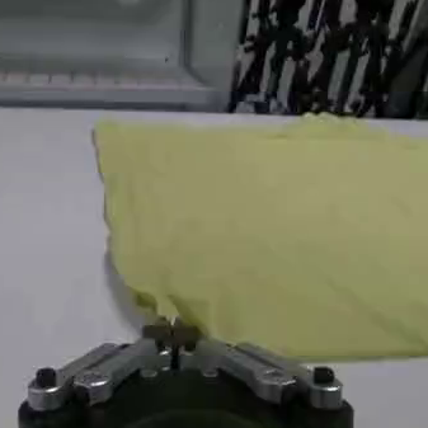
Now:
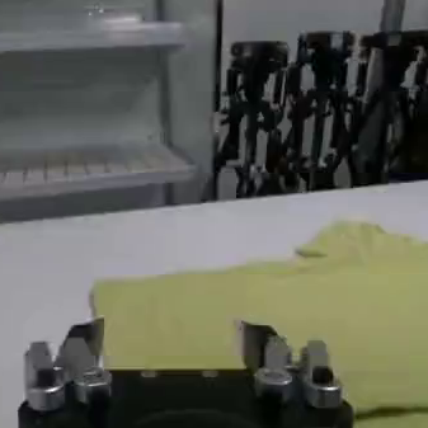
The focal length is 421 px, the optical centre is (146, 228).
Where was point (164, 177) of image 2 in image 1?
[177, 96]
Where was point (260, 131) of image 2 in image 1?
[288, 59]
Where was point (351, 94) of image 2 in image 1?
[392, 36]
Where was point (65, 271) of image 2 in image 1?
[52, 154]
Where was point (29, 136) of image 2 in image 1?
[38, 40]
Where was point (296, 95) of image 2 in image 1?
[332, 27]
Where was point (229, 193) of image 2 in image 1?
hidden
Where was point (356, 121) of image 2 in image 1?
[391, 68]
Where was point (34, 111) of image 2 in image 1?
[46, 12]
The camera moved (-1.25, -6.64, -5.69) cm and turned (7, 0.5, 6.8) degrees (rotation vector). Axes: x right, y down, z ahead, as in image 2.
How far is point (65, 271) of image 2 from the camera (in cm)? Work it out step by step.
Same point in image 1: (52, 154)
Lens distortion: small
With the camera's turn undone = (52, 154) rotated by (-7, -0.5, -6.8) degrees = (44, 218)
Shift in y = 218 - 271 = -53 px
Pixels from centre = 218 - 228 = -10 px
Depth = (focal length · move down - pixels from centre · move ahead) / shift = (421 · (-6.64) - (-10) · (-5.69)) / (-53) = (-2795.44 - 56.9) / (-53) = -2852.34 / (-53) = 53.8 cm
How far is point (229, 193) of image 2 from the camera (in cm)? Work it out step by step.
Same point in image 1: hidden, so can't triangulate
Depth ≈ 148.4 cm
